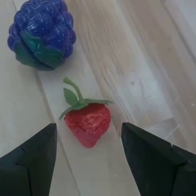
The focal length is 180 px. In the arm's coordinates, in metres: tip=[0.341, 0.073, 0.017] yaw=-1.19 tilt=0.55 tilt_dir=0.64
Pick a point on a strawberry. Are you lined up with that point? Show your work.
Strawberry: pixel (87, 123)
Going straight down, the gripper lands at: (90, 129)
Error right in the image ≈ -0.002 m
Error up in the image ≈ 0.003 m
Image right, in the arm's axes = (cos(yaw), sin(yaw)) = (cos(-1.19), sin(-1.19)) = (0.372, -0.928)
Image up, in the arm's axes = (-sin(yaw), cos(yaw)) = (0.928, 0.372)
Move = error right × image right + error up × image up = -0.002 × (0.372, -0.928) + 0.003 × (0.928, 0.372) = (0.002, 0.003) m
New position = tip + move = (0.341, 0.073) + (0.002, 0.003) = (0.343, 0.076) m
Distance to move = √(0.002² + 0.003²) = 0.004 m
Lined up (within 0.02 m)? 0.004 < 0.02, so yes
